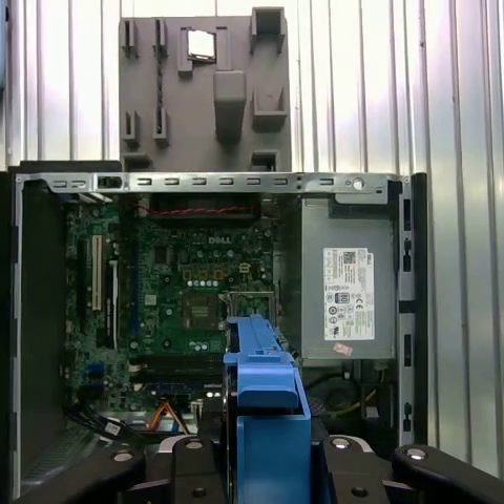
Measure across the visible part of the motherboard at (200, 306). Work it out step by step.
Actual span: about 24.2 cm
Edges: (67, 305), (275, 308)
Span in pixels = sqrt((275 - 67)^2 + (308 - 305)^2) = 208 px
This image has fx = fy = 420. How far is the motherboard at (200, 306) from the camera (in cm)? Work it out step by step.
Depth = focal length * actual span / span in pixels = 420 * 24.2 / 208 = 48.9 cm
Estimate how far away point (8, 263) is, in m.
0.33
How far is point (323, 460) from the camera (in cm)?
10.8
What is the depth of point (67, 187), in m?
0.33
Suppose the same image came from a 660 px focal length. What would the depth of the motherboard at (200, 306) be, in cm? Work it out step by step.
Depth = focal length * actual span / span in pixels = 660 * 24.2 / 208 = 76.8 cm
